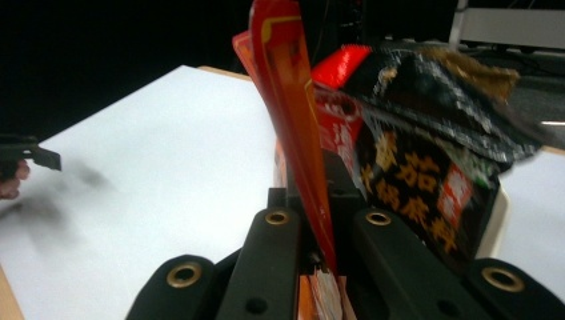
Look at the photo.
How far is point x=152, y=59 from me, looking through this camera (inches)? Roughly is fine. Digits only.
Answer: 53
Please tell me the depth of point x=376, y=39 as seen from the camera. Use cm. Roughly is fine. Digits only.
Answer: 216
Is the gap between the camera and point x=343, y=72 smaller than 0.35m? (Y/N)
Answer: Y.
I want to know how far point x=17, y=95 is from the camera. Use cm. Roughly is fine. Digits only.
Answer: 98
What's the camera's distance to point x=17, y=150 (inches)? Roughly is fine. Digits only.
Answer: 15
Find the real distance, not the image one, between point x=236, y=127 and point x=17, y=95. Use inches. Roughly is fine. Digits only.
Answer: 38
